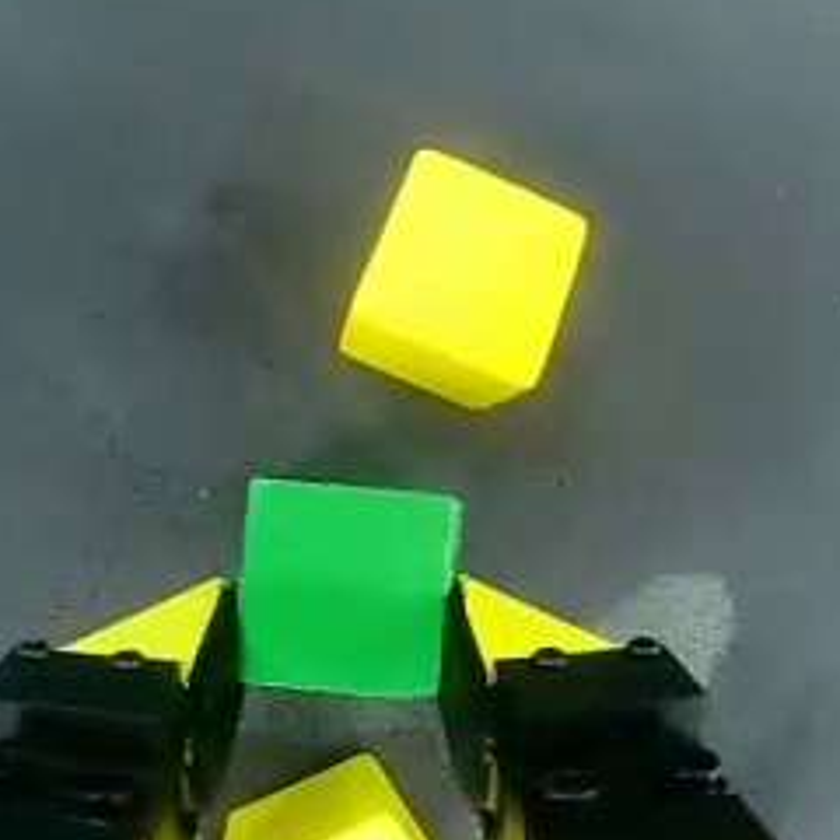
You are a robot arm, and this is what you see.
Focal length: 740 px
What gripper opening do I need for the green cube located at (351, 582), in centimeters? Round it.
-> 3 cm
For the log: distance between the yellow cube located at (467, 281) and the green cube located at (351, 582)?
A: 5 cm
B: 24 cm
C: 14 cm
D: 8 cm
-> A
